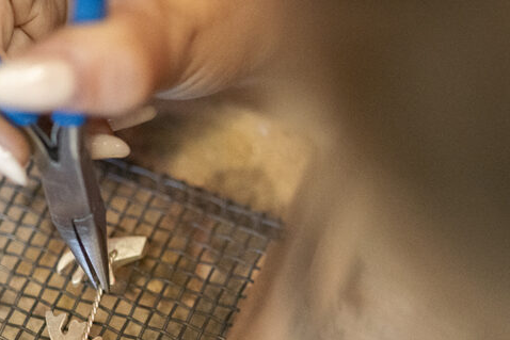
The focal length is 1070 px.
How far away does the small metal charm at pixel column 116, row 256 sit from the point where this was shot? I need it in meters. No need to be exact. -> 0.24
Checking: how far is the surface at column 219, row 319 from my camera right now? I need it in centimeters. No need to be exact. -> 25
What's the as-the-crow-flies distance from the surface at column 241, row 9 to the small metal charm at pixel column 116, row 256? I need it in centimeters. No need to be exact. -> 7
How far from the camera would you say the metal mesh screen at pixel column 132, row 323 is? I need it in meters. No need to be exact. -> 0.25
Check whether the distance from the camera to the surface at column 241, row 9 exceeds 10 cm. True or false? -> true
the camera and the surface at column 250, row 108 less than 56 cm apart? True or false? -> true
